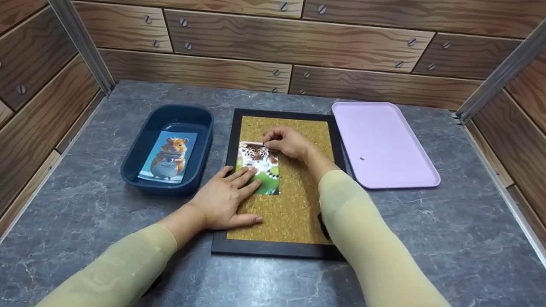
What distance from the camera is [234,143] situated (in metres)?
0.609

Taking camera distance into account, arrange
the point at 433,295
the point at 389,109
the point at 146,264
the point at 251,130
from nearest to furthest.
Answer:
the point at 433,295, the point at 146,264, the point at 251,130, the point at 389,109

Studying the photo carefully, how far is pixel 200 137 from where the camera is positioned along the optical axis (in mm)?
623

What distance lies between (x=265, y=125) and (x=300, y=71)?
0.686ft

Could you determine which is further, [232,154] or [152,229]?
[232,154]

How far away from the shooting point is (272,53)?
0.667m

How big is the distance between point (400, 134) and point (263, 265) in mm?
520

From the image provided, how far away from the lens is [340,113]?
70.4 cm

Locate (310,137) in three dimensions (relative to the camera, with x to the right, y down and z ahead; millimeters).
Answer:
(128, -30, 645)

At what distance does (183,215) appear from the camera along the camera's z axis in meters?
0.419

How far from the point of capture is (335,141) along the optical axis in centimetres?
64.0

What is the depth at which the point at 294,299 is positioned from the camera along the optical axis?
0.419 meters

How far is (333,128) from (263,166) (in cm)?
24.2

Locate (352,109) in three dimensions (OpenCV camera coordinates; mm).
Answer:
(275, -123, 722)

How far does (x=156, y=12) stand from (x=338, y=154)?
0.598 m

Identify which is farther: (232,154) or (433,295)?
(232,154)

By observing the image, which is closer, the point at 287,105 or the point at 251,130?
the point at 251,130

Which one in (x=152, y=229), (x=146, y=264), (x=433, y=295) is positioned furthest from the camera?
(x=152, y=229)

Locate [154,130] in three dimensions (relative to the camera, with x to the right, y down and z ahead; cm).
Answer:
(-28.2, -4.7, 59.8)

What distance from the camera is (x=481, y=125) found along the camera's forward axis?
0.742 m

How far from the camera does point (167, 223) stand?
1.296ft

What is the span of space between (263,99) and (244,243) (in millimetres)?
451

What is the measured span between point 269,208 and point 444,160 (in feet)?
1.680
